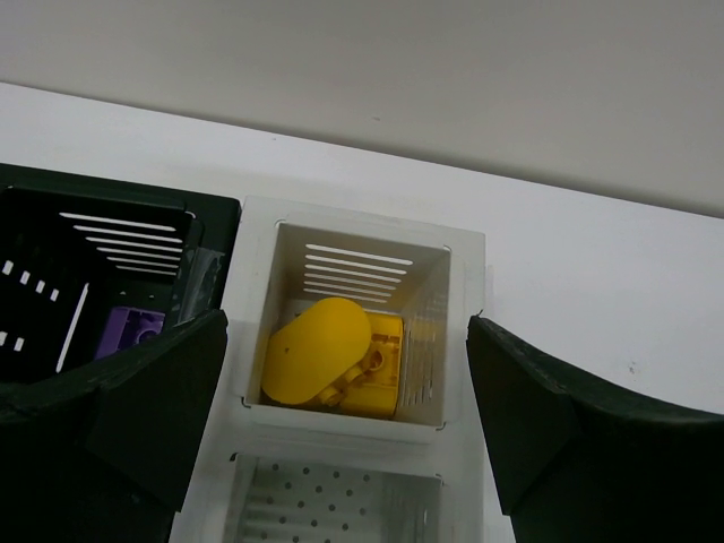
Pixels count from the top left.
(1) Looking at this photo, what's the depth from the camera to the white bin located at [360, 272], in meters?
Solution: Approximately 0.226 meters
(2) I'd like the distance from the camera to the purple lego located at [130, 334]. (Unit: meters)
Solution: Approximately 0.246 meters
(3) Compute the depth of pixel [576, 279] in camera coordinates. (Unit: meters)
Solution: Approximately 0.343 meters
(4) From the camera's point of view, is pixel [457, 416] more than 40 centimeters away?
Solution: No
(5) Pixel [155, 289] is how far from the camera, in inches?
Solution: Approximately 10.7 inches
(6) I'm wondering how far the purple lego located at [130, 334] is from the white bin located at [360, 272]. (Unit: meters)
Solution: Approximately 0.134 meters
